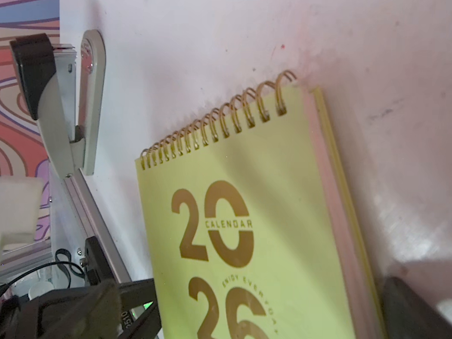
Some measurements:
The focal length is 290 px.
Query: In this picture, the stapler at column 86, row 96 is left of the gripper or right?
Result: left
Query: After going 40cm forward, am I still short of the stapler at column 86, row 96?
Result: no
